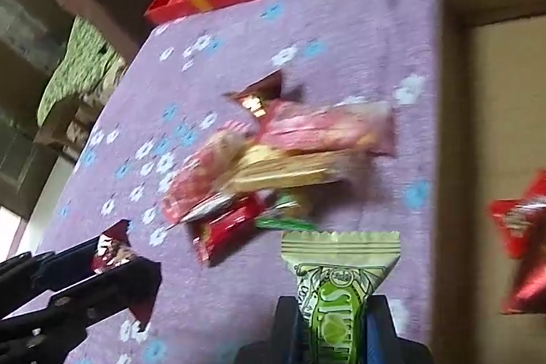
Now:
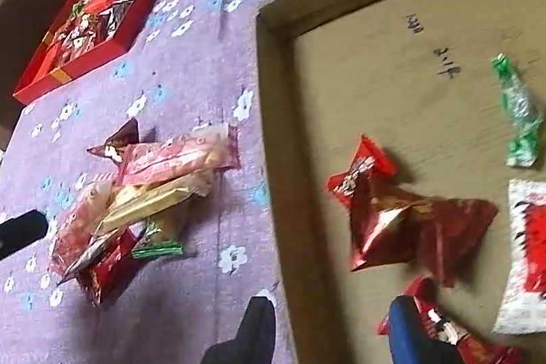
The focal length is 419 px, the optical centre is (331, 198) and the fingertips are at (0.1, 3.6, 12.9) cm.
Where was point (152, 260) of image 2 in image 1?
[275, 230]
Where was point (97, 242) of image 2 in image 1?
[219, 198]
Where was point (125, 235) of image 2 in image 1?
[252, 198]
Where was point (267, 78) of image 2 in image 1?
[444, 68]
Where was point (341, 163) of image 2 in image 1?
[507, 188]
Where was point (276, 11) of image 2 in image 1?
out of view
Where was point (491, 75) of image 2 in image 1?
out of view
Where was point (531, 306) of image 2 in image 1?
out of view
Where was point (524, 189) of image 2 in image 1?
out of view
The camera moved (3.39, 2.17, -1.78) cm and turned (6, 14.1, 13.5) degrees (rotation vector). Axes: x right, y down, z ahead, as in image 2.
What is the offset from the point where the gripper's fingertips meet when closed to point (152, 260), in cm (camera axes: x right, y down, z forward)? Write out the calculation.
Match in image 1: (275, 230)
Lens distortion: too large to triangulate
Depth ≈ 27.7 cm
Right of the camera ≈ -12.8 cm
Down from the camera ≈ 4.4 cm
From the fingertips = (right, down, depth) − fingertips = (-12.8, 4.4, 27.7) − (0.1, 3.6, 12.9) = (-12.9, 0.8, 14.8) cm
Is that point where the fingertips would close? no
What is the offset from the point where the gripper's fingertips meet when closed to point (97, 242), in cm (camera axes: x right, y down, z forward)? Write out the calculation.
Match in image 1: (219, 198)
Lens distortion: too large to triangulate
Depth ≈ 27.0 cm
Right of the camera ≈ -17.1 cm
Down from the camera ≈ 3.3 cm
From the fingertips = (right, down, depth) − fingertips = (-17.1, 3.3, 27.0) − (0.1, 3.6, 12.9) = (-17.2, -0.3, 14.1) cm
Is that point where the fingertips would close? no
